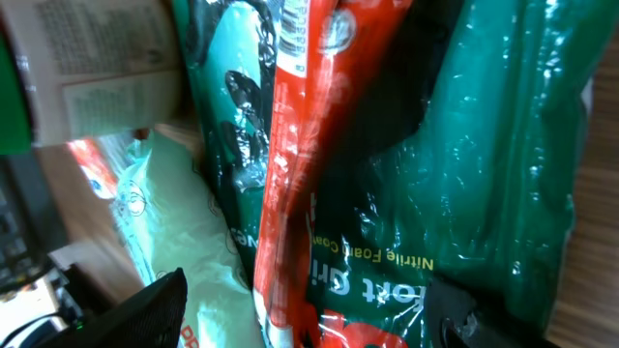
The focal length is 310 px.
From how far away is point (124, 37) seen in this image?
0.117 m

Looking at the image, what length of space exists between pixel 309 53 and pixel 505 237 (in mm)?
63

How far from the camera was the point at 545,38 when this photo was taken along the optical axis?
59 mm

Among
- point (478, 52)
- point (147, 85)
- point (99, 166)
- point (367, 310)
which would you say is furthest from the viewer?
point (99, 166)

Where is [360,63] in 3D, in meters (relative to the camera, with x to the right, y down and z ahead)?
(0.011, -0.023, 0.064)

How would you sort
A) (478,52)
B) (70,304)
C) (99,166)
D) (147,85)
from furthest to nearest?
(70,304) → (99,166) → (147,85) → (478,52)

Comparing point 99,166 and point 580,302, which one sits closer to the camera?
point 580,302

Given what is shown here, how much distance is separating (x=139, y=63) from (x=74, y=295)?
425 mm

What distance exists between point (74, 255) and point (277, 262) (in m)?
0.479

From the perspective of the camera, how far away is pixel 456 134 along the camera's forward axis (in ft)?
0.235

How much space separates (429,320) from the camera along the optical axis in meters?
0.090

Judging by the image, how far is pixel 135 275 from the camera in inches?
11.41

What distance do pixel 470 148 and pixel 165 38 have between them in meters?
0.121

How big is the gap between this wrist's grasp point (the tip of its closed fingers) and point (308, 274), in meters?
0.009

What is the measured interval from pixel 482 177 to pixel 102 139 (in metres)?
0.169

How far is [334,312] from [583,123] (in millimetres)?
87

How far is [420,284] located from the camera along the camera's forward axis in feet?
0.298

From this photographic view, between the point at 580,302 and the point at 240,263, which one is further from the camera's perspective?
the point at 240,263

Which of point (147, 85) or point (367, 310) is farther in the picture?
point (147, 85)

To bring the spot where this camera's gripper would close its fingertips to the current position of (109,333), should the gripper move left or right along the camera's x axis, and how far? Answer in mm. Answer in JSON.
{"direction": "left", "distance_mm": 38}

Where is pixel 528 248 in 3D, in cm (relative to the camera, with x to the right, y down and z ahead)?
(5.2, 1.8, 7.2)

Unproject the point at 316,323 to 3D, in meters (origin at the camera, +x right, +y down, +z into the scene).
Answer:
(0.004, 0.054, 0.113)

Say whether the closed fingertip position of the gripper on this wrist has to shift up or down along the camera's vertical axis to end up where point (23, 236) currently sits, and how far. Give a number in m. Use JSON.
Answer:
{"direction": "down", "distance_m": 0.048}

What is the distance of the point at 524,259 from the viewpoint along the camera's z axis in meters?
0.073

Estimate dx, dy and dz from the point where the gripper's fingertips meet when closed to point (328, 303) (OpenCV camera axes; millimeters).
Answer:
(8, 10, 12)

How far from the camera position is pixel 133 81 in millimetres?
123

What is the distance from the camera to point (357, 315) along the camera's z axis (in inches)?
4.04
